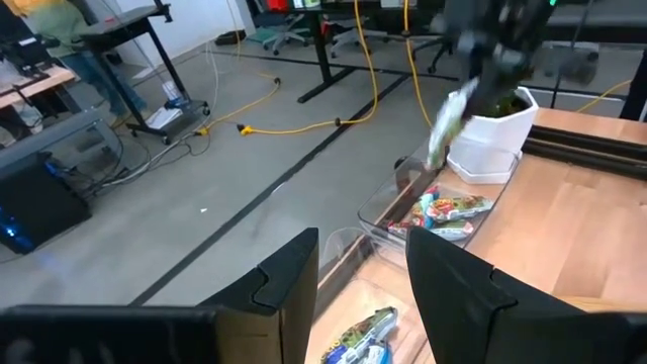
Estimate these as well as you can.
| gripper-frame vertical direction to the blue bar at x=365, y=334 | Down. |
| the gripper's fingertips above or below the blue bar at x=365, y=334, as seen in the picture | Above. |
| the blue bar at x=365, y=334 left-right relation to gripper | Right. |
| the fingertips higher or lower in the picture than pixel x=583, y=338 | Higher. |
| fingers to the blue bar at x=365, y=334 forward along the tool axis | 236 mm. |
